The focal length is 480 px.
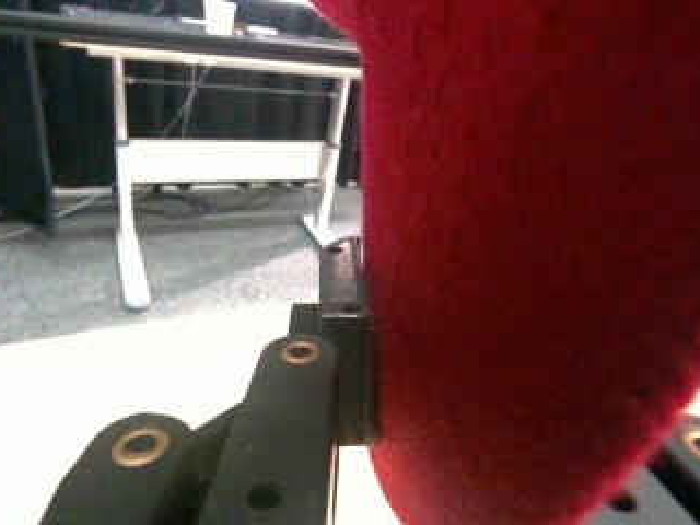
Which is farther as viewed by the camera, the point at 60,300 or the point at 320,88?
the point at 320,88

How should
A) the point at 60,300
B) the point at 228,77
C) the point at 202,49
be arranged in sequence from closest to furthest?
the point at 202,49
the point at 60,300
the point at 228,77

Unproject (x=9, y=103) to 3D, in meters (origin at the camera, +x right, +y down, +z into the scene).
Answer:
(-0.946, -0.441, 1.272)

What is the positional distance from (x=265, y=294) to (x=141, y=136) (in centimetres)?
78.5

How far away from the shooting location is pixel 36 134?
1.27 metres

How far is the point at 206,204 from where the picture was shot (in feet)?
6.65

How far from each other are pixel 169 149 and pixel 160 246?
1.160ft

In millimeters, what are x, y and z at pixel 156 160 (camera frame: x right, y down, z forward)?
(-637, -334, 1534)

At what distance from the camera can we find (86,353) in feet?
1.31

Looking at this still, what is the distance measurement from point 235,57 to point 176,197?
118.3 cm

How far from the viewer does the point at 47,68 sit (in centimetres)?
161.2

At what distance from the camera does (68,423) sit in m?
0.34

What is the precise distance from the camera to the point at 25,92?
122.1cm

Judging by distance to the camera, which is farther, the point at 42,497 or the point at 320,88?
the point at 320,88

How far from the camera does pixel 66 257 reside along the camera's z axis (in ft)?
4.95

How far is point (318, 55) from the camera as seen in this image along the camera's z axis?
1.04 m

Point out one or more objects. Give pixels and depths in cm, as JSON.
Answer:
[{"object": "white-legged desk", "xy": [228, 162], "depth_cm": 165.2}]

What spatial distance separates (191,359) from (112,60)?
1202 mm
